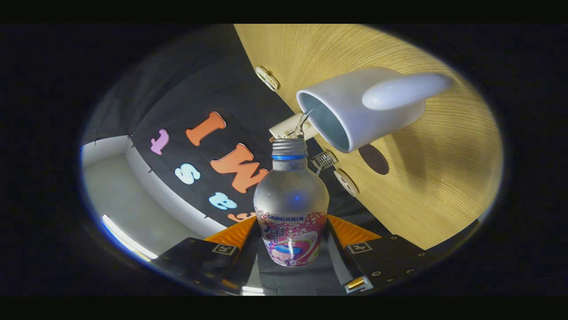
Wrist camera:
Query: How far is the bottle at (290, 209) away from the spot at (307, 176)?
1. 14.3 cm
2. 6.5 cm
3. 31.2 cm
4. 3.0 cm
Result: 4.
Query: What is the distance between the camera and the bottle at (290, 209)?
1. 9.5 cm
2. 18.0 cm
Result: 1.
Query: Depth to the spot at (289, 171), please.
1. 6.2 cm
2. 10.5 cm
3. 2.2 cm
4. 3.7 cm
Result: 2.
